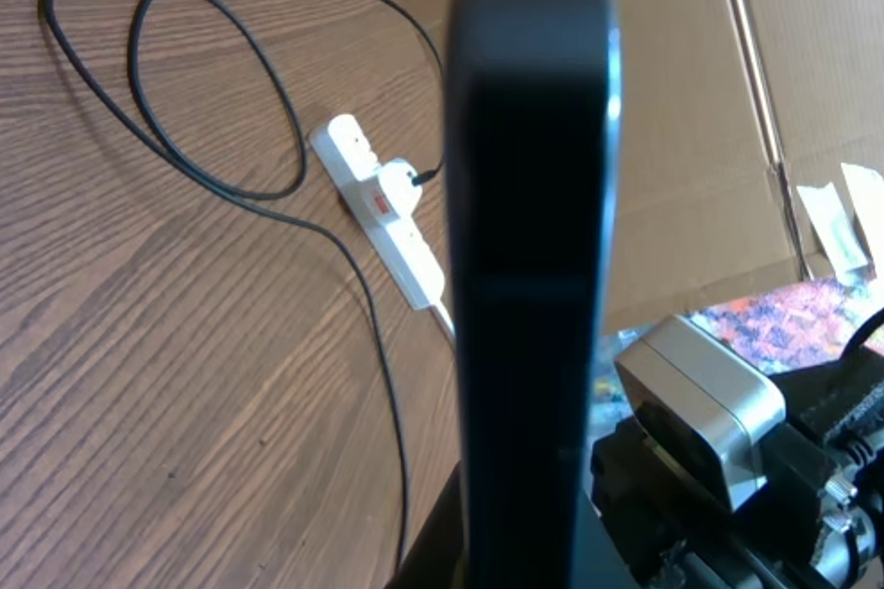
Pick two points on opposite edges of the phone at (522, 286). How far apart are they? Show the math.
Physical size ≈ 1.2 cm
Edges: (453, 290), (603, 283)
Apparent size = √((603 - 453)² + (290 - 283)²) = 150 px
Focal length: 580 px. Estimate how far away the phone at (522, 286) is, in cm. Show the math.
Depth = focal length · physical size / apparent size = 580 · 1.2 / 150 = 4.6 cm
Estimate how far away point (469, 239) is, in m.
0.045
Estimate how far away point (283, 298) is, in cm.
43.7
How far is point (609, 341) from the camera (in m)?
1.079
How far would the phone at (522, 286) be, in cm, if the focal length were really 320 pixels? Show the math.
Depth = focal length · physical size / apparent size = 320 · 1.2 / 150 = 2.6 cm
